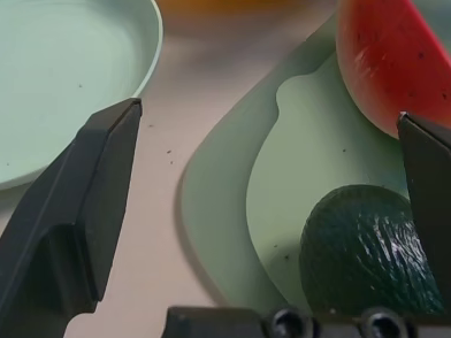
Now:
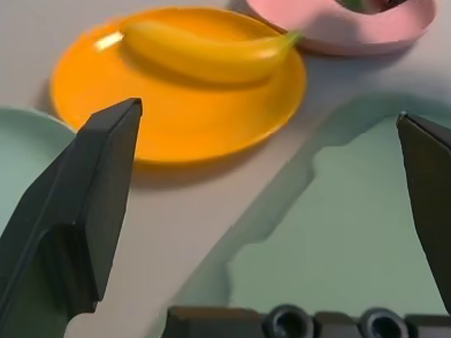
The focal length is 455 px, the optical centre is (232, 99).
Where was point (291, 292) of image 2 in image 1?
[337, 123]
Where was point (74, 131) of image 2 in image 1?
out of view
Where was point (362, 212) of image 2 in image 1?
hidden
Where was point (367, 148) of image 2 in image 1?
[426, 0]
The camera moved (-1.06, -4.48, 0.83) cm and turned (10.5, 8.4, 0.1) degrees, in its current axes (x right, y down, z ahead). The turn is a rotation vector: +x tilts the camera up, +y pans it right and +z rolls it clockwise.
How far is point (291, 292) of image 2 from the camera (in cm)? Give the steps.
Match in image 1: (337, 123)
Lens distortion: small
Without the rotation = (337, 123) rotated by (-10.5, -8.4, -0.1) degrees = (270, 207)
Shift in y = 207 - 292 = -85 px
Pixels from centre = 207 - 99 = 108 px
Depth = (focal length × move down - pixels from centre × move ahead) / shift = (455 × (-4.48) - 108 × 0.83) / (-85) = (-2038.4 - 89.64) / (-85) = -2128.04 / (-85) = 25.0 cm
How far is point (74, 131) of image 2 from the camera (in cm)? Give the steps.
Match in image 1: out of view, so can't triangulate
Depth by eye ≈ 29.7 cm
